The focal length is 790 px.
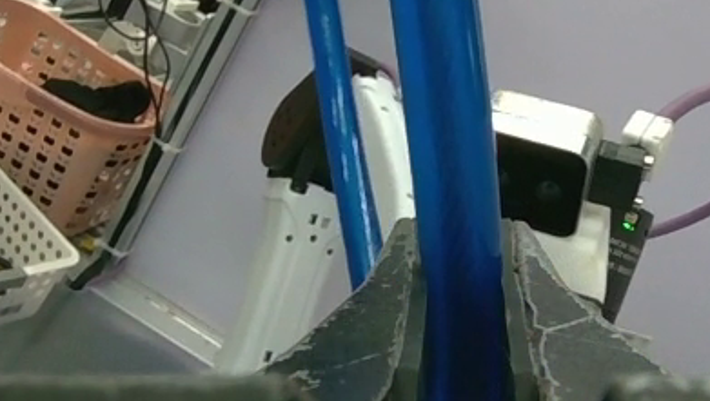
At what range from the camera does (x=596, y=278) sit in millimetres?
313

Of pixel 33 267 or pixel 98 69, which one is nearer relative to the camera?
pixel 33 267

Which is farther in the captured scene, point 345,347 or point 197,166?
point 197,166

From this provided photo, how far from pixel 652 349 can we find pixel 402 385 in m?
0.82

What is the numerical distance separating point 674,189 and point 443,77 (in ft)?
2.43

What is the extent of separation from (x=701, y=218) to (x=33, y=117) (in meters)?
0.72

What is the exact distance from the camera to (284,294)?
595 mm

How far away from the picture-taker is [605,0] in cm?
74.2

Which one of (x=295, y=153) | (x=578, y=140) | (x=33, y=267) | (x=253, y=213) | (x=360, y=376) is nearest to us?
(x=360, y=376)

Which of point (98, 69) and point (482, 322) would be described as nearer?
point (482, 322)

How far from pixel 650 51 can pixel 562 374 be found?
2.427 ft

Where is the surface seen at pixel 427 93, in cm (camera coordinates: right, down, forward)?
(1.0, -1.5, 10.7)

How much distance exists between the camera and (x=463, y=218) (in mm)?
109

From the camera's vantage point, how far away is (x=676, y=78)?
0.74 meters

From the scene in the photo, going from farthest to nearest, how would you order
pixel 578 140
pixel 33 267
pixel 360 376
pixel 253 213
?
1. pixel 253 213
2. pixel 33 267
3. pixel 578 140
4. pixel 360 376

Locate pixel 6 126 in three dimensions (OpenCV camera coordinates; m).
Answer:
(-0.369, -0.082, 0.908)

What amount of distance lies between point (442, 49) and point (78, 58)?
3.409 feet

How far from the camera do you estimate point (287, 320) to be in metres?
0.60

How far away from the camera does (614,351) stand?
0.09 metres

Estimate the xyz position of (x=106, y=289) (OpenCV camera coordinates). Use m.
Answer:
(-0.271, 0.097, 0.937)

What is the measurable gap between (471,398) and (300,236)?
494 millimetres

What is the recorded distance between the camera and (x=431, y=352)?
86mm

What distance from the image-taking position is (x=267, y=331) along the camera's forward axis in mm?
594
